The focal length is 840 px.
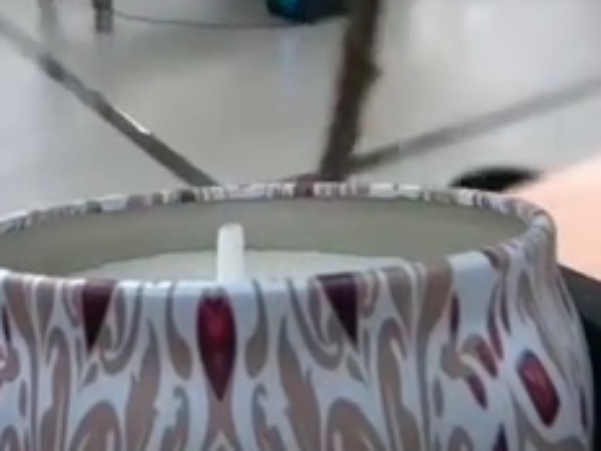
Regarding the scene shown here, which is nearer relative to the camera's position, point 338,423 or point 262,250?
point 338,423

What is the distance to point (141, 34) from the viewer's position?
3.372m

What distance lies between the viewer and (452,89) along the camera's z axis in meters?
2.983

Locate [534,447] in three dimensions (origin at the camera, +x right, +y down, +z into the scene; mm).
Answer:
(18, 18, 74)

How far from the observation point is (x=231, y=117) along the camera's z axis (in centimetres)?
274.6

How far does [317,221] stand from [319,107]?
279.3cm

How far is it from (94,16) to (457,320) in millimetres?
3672

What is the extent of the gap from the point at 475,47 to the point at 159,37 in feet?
4.072

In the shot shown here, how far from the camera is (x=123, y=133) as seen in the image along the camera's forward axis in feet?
8.494

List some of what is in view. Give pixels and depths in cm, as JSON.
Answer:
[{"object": "patterned candle tin", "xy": [260, 405], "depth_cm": 6.4}]

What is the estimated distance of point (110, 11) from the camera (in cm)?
350.6

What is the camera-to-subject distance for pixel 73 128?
2.606 meters

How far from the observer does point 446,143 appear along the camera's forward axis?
2659mm

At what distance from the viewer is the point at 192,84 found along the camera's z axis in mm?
2957

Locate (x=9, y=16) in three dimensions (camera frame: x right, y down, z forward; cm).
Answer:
(-127.4, -91.2, 347.5)

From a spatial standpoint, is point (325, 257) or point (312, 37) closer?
point (325, 257)

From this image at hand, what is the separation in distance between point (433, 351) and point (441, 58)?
128.08 inches

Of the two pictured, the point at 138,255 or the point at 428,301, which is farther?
the point at 138,255
